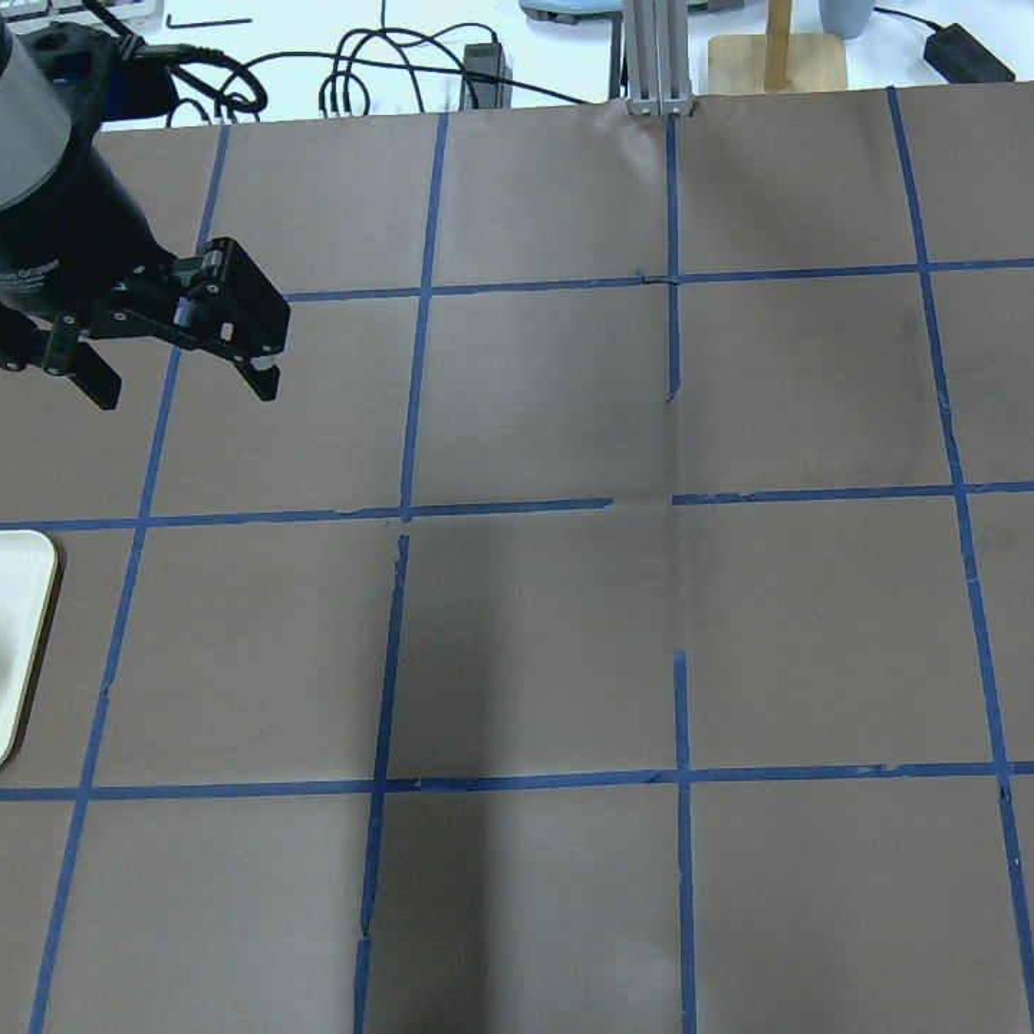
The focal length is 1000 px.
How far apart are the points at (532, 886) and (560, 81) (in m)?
0.92
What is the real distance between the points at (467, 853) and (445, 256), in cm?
57.4
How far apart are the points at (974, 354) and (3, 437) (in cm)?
91.5
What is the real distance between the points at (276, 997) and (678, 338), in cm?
64.0
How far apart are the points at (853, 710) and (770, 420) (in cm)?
27.2
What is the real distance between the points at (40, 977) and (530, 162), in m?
0.84
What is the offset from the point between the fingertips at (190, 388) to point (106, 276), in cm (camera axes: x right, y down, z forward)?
1.9, -3.4, -11.9
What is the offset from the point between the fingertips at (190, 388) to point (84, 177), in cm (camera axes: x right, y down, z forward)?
2.3, -6.9, -14.5
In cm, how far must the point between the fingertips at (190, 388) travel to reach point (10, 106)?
20.4
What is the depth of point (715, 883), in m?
0.75
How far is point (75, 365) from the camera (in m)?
0.53
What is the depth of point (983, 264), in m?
0.97
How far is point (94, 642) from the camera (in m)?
0.86
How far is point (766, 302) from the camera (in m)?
0.96
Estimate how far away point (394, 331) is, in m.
0.98
